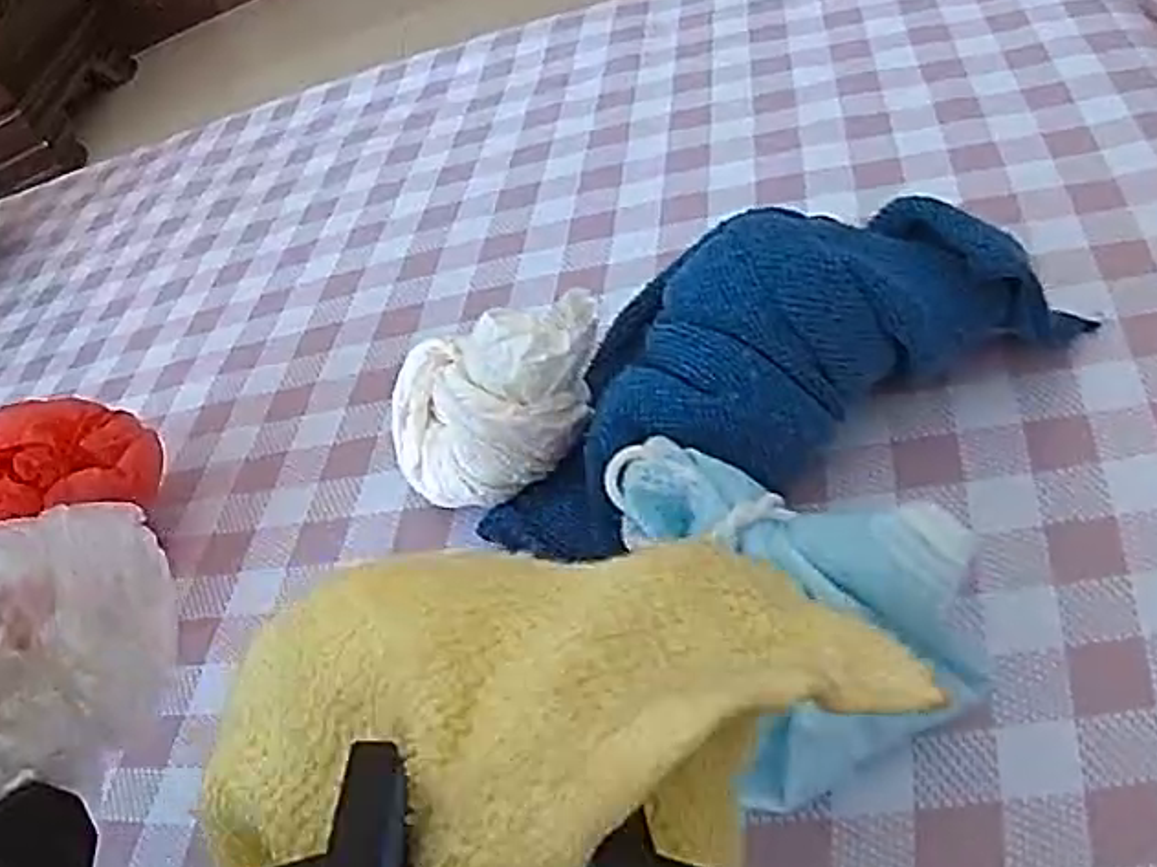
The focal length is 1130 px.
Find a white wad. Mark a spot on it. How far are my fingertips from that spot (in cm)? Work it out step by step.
Where the fingertips would meet: pixel (486, 795), depth ≈ 12.9 cm
White wad: pixel (495, 396), depth ≈ 24.1 cm
Ahead = object depth - fingertip depth = 24.1 - 12.9 = 11.2 cm
Right of the fingertips ≈ 0.3 cm
Down from the fingertips ≈ -5.5 cm
Total distance = √(ahead² + right² + down²) = √(11.2² + 0.3² + (-5.5)²) = 12.5 cm
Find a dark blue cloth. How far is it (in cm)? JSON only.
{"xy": [789, 341], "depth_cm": 21.4}
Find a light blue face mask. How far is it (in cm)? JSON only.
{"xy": [888, 587], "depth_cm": 17.3}
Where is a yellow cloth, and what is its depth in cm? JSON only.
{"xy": [523, 708], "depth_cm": 12.2}
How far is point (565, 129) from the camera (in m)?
0.392
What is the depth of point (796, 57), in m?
0.370
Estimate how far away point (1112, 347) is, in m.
0.223
